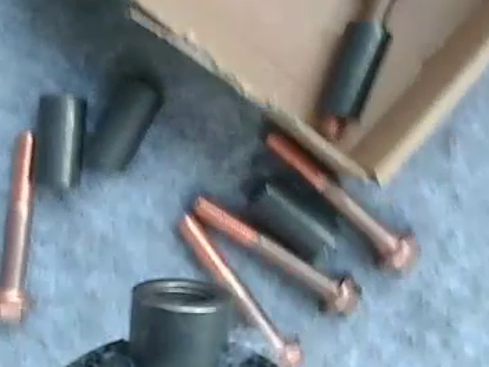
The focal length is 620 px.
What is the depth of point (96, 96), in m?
0.24
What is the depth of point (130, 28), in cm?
23.8
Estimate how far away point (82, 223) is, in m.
0.25
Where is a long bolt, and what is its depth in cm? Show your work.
Position in the image: (284, 346)
Endpoints: (183, 219), (298, 365)
Apparent size = sqrt((298 - 183)**2 + (365 - 219)**2) = 186 px
Actual size ~ 7.5 cm
Depth = focal length * actual size / apparent size = 620 * 7.5 / 186 = 25.0 cm
